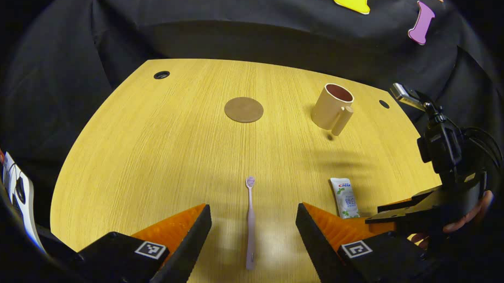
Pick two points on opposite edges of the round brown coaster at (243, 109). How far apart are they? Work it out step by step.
Physical size ≈ 9.3 cm
Edge pixels: (224, 109), (263, 109)
Size in pixels = 263 - 224 = 39 px
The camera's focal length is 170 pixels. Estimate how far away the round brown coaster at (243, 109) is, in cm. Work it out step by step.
Distance from the camera = focal length * physical size / size in pixels = 170 * 9.3 / 39 = 40.5 cm
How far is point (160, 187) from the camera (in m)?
0.245
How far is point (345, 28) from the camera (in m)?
0.435
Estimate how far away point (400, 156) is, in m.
0.374
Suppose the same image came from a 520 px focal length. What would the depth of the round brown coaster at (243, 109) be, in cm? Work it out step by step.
Distance from the camera = focal length * physical size / size in pixels = 520 * 9.3 / 39 = 124.0 cm
